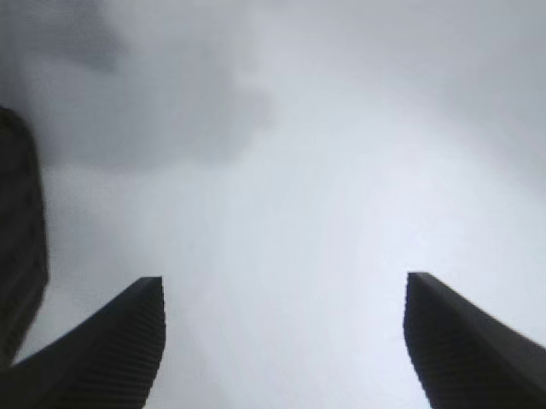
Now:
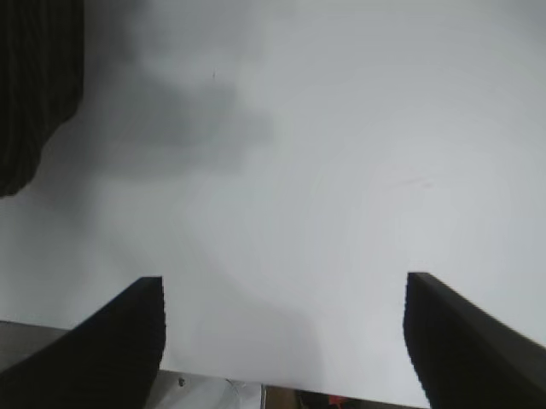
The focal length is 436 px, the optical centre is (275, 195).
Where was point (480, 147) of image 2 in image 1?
hidden
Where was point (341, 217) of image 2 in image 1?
out of view
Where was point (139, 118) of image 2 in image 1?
hidden
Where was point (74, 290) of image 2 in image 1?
out of view
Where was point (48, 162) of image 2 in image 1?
out of view
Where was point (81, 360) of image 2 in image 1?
on the gripper
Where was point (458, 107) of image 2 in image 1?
hidden
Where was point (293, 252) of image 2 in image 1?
out of view
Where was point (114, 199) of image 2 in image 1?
out of view
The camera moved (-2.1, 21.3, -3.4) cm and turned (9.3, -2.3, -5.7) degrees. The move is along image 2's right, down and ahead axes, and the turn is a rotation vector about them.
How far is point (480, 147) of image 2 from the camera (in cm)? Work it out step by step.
Match in image 1: hidden, so can't triangulate
Depth by eye ≈ 33.3 cm
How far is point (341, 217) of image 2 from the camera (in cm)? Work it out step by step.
Match in image 1: out of view, so can't triangulate
Depth by eye ≈ 33.6 cm
